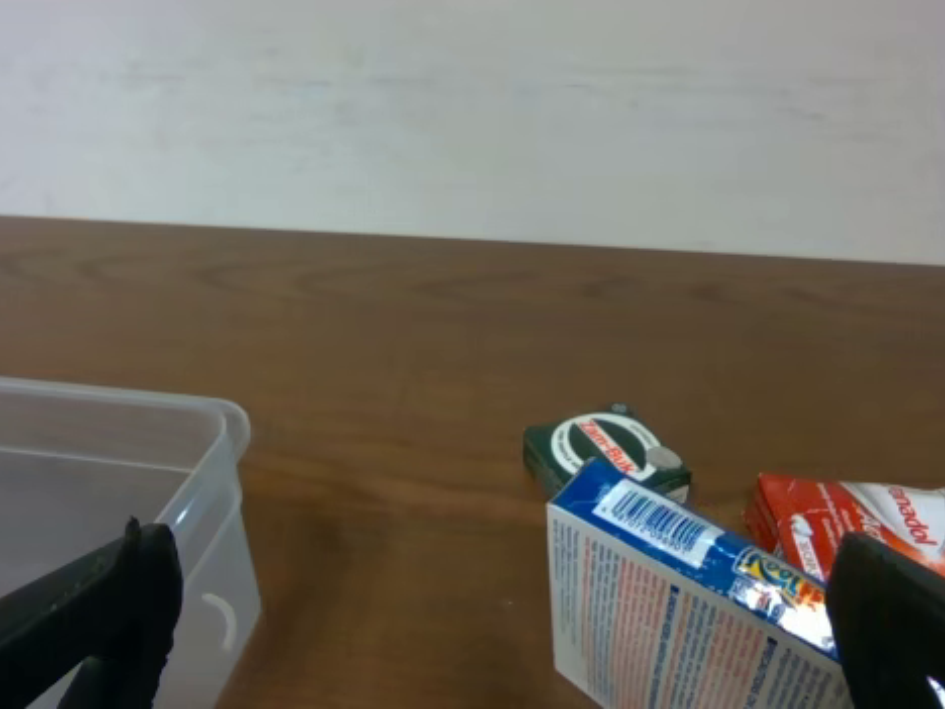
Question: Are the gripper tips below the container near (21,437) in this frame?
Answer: Yes

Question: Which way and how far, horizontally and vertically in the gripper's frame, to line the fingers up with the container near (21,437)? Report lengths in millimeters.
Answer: Left: 201 millimetres, then down: 76 millimetres

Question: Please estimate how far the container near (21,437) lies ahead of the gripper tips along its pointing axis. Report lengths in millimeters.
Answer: Roughly 155 millimetres

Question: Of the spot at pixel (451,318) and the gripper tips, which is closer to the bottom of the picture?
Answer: The gripper tips

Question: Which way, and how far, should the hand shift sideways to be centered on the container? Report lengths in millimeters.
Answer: Left: 201 millimetres

